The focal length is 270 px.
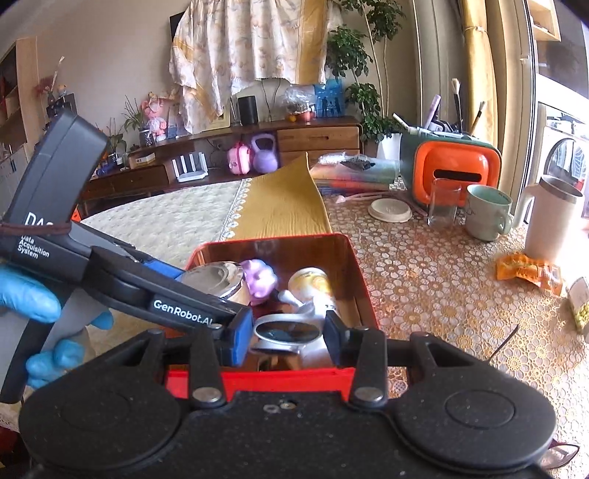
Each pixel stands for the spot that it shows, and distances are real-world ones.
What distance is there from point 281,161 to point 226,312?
1664 mm

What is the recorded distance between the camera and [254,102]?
173.2 cm

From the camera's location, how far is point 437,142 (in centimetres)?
39.5

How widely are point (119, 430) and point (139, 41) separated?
100.33 inches

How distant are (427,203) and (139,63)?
235.4 centimetres

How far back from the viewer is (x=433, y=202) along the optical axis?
1.381ft

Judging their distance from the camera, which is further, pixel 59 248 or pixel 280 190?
pixel 280 190

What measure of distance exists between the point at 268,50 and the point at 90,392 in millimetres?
1942

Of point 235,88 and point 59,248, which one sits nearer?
point 59,248

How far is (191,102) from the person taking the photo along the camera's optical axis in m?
1.680

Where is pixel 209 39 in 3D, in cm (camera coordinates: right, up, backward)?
(-54.7, 145.6, -141.0)

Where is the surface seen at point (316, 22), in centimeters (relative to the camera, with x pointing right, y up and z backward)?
(17.6, 148.9, -132.2)

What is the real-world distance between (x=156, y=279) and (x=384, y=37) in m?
1.885

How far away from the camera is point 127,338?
0.284m

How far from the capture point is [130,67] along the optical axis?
63.48 inches

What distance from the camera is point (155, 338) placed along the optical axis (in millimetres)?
83

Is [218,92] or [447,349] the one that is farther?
[218,92]

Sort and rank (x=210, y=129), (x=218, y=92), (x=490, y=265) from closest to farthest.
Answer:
(x=490, y=265) → (x=218, y=92) → (x=210, y=129)

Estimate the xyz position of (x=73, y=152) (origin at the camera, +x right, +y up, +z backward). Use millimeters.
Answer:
(-95, 44, -87)

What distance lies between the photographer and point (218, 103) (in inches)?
65.69

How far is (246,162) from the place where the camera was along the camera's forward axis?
173.6cm

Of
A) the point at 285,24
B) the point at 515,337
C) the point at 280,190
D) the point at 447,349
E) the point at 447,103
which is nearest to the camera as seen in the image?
the point at 447,349

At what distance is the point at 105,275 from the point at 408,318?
0.285 metres
